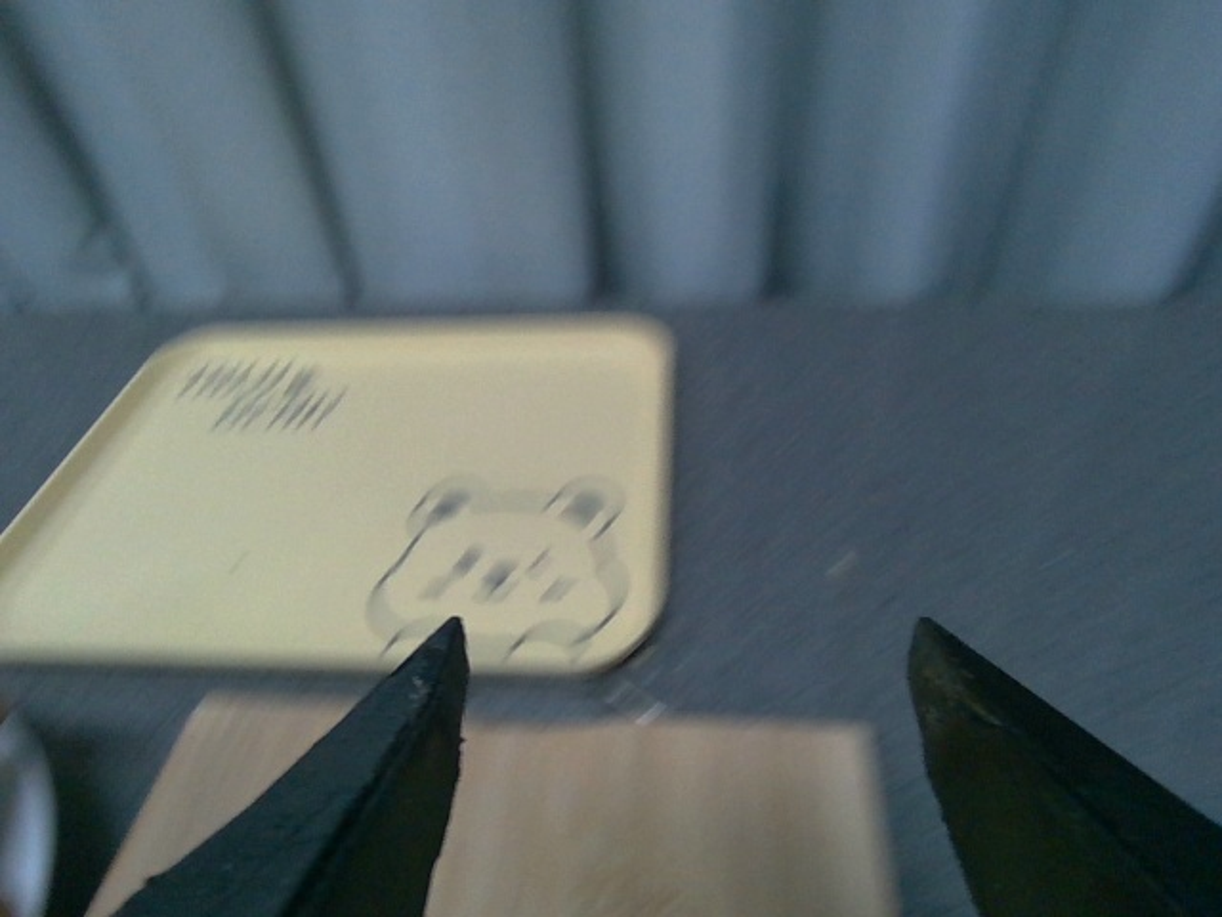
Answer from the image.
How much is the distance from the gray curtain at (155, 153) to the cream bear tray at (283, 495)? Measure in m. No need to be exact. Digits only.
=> 0.25
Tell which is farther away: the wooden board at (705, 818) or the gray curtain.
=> gray curtain
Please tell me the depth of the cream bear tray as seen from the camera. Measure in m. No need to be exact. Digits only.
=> 0.37
